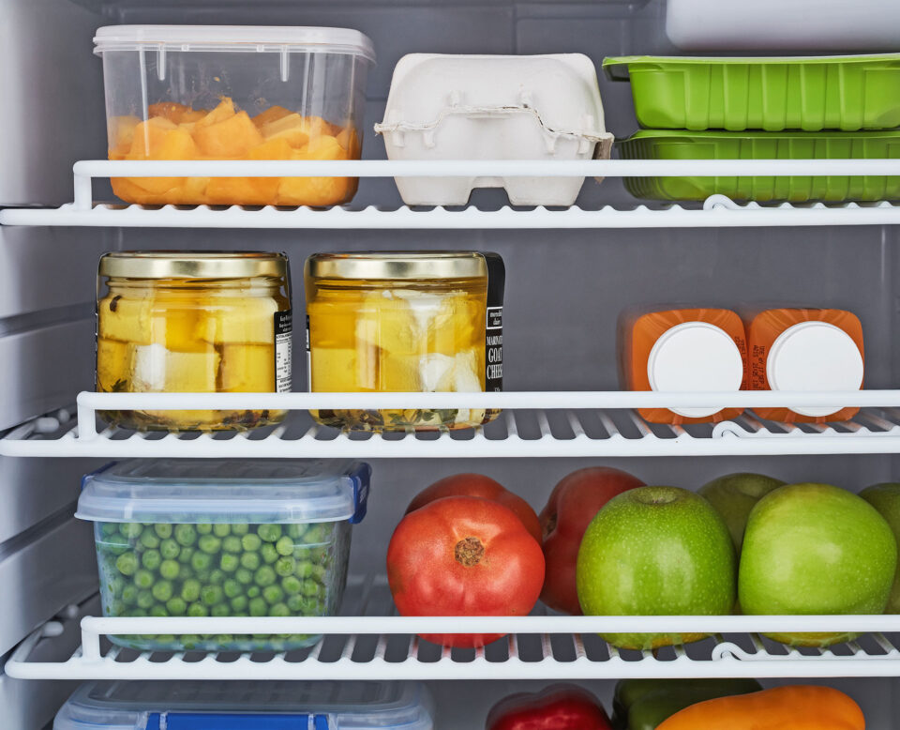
What's the depth to the blue-lidded storage container seen at [224, 543]? Use a full sentence. The range from the camera to the blue-lidded storage container seen at [224, 543] is 70.6 centimetres.
What's the distance from my viewpoint to the spot at pixel [816, 124]? Use a full sentence. From the viewpoint of this photo, the spot at pixel [816, 124] is 70.7 centimetres away.
please estimate depth for the container lid seen at [224, 490]
Use a full sentence. The estimated depth of the container lid seen at [224, 490] from the camera is 71.5 centimetres.
hey which is further back, the spot at pixel [488, 281] or the spot at pixel [369, 568]
Use a full sentence. Of the spot at pixel [488, 281] and the spot at pixel [369, 568], the more distant from the viewpoint is the spot at pixel [369, 568].
